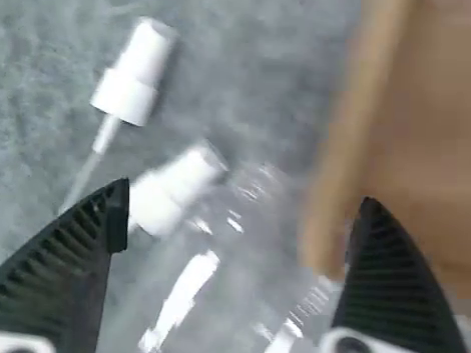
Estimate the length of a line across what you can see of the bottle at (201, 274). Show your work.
Actual size ~ 6.2 cm
Edges: (157, 245), (280, 327)
Size in the image = sqrt((280 - 157)**2 + (327 - 245)**2) = 148 px
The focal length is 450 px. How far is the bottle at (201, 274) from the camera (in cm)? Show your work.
Distance = focal length * actual size / size in the image = 450 * 6.2 / 148 = 18.9 cm
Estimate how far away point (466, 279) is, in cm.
17.1
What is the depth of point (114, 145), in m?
0.207
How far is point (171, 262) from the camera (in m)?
0.201
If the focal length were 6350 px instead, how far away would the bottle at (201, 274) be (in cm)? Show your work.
Distance = focal length * actual size / size in the image = 6350 * 6.2 / 148 = 266.0 cm
